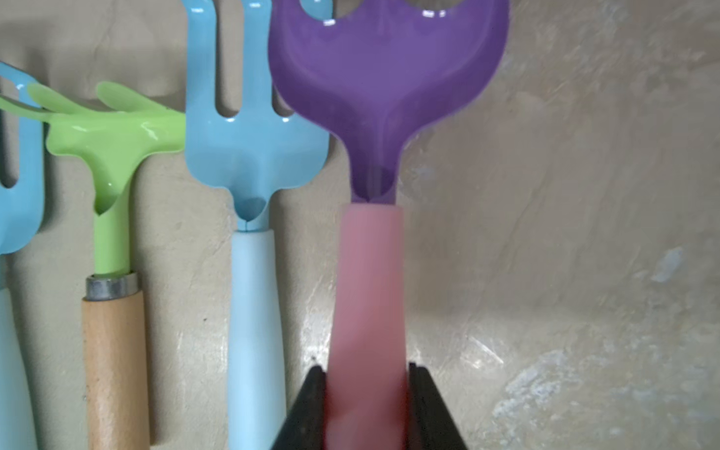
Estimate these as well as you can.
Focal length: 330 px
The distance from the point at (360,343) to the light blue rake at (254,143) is 102 mm.
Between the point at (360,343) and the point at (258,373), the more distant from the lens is the point at (258,373).
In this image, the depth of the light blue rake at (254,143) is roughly 148 mm.
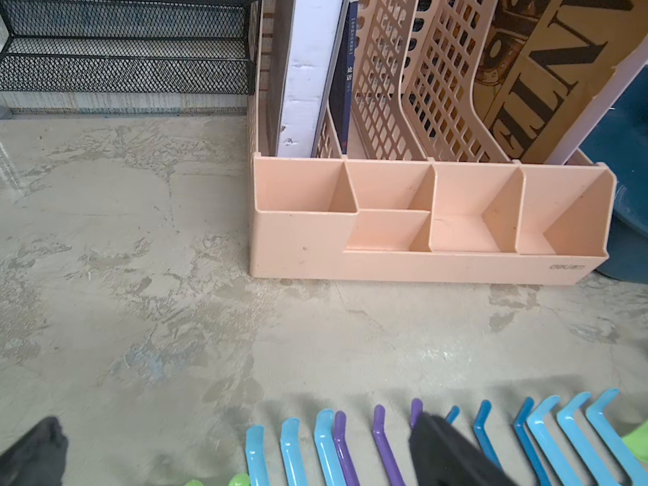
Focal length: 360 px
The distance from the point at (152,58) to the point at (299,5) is 239 mm.
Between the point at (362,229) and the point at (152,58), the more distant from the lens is the point at (152,58).
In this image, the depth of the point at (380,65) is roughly 464 mm.
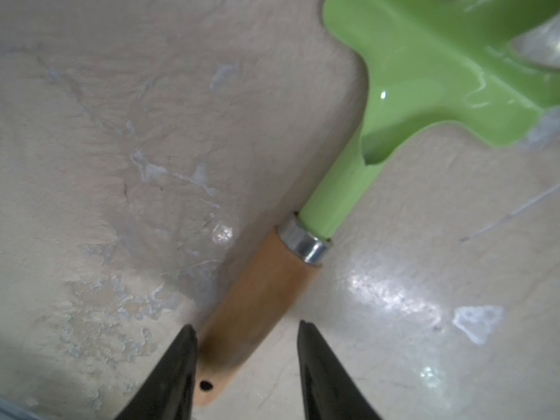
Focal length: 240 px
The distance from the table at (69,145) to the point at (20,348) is 135 mm.
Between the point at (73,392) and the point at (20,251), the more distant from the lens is the point at (73,392).
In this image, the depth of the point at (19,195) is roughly 103 mm.
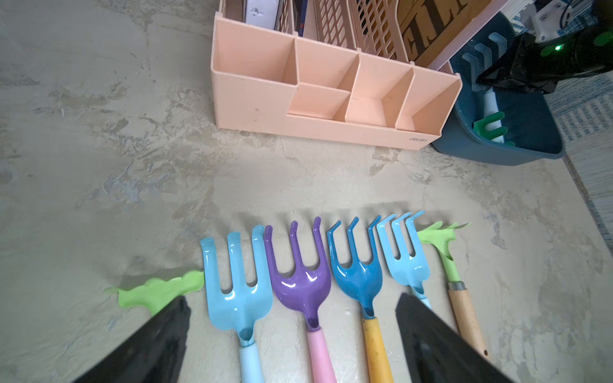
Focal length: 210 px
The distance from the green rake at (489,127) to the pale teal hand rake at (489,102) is 67 mm.
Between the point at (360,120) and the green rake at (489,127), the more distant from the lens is the green rake at (489,127).
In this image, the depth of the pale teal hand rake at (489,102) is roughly 429 mm.
